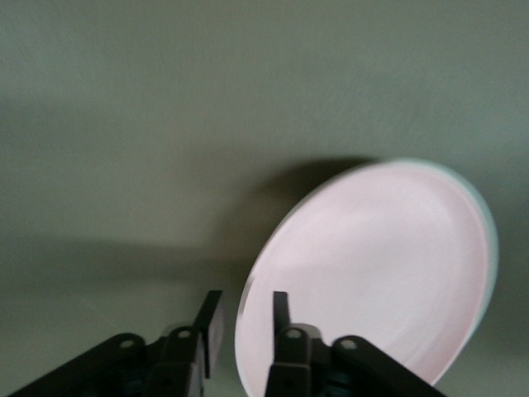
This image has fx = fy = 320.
Vertical TCP aim correction toward the pink plate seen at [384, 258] (wrist cam): up
the pink plate L/R of the gripper: right
the pink plate range from camera: 0.208 m
